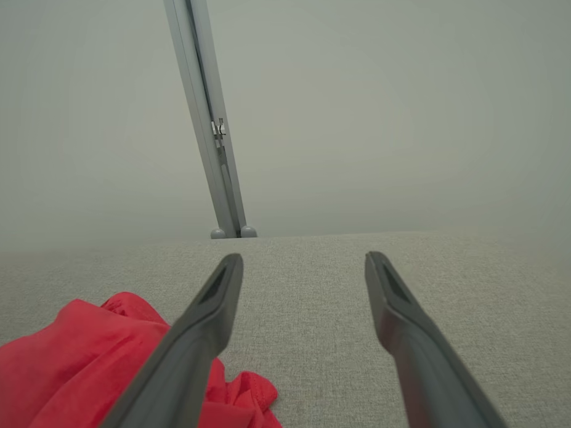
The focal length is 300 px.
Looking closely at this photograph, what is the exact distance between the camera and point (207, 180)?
0.74 metres

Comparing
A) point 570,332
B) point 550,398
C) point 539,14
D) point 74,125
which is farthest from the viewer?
point 74,125

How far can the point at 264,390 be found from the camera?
0.21 m

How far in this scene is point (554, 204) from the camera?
2.138 feet

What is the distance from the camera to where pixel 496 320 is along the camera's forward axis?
272mm

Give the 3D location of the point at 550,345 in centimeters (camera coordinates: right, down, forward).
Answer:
(23.3, 11.5, 24.3)

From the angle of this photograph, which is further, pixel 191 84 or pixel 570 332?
pixel 191 84

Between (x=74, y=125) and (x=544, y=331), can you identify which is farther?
(x=74, y=125)

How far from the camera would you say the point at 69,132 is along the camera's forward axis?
0.72 meters

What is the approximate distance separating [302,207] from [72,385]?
62.3 centimetres

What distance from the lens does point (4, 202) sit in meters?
0.83

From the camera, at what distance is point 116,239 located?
82.8 cm

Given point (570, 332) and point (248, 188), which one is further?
point (248, 188)

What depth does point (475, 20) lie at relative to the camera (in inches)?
21.14

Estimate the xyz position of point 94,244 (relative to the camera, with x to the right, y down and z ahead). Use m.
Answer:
(-0.528, 0.086, 0.854)

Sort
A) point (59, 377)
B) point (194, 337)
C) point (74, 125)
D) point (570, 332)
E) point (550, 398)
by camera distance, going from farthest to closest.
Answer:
1. point (74, 125)
2. point (570, 332)
3. point (550, 398)
4. point (59, 377)
5. point (194, 337)

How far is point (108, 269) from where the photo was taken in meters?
0.42

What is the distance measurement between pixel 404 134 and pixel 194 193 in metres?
0.50

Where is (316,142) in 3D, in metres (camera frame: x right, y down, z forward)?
(0.066, -0.154, 0.671)

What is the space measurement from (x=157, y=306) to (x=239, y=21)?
1.746 ft

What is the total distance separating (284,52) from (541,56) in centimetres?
47.7

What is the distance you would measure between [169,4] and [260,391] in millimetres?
667

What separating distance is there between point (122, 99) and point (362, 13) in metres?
0.51
